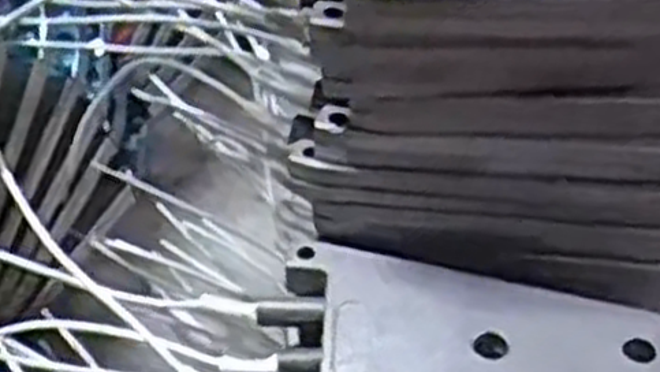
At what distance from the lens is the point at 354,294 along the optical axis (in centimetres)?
27.8

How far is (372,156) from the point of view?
27.7cm

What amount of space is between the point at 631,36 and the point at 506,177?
50 millimetres

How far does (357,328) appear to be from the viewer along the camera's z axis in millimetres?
270

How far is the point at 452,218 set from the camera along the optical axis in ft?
0.93

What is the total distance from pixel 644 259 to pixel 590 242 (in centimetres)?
1.5

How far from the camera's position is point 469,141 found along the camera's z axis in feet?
0.90

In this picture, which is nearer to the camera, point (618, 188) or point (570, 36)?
point (570, 36)

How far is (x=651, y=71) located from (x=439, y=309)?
3.11 inches

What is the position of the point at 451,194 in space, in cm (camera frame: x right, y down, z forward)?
(3.2, 0.2, 28.0)

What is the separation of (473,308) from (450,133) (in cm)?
4.5

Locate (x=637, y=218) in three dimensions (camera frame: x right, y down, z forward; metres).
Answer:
(0.081, 0.008, 0.280)

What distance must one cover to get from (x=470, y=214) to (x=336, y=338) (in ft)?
0.16

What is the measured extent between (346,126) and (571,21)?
6.3cm

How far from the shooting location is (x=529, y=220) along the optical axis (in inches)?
11.12

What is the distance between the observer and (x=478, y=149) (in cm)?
27.4

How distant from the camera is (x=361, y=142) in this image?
0.28 m

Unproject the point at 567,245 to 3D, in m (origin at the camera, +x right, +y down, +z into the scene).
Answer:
(0.063, 0.016, 0.285)

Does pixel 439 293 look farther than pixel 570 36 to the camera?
Yes

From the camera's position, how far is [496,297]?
277 mm
